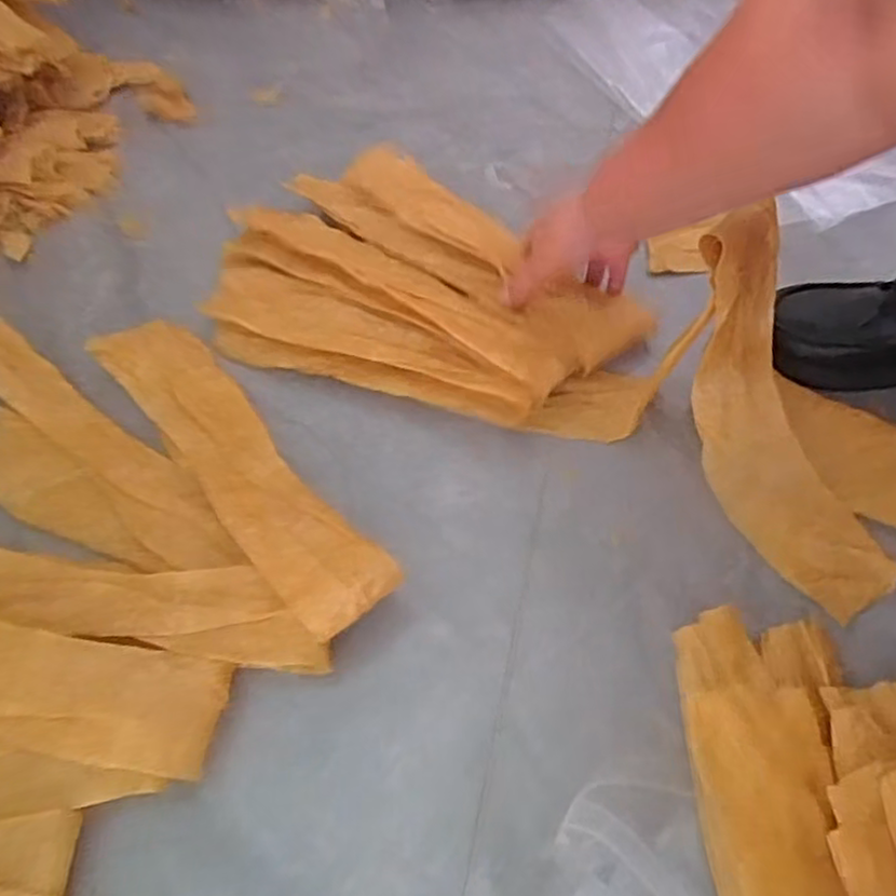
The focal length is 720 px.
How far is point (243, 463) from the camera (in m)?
0.539
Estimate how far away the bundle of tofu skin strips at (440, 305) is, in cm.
63.8
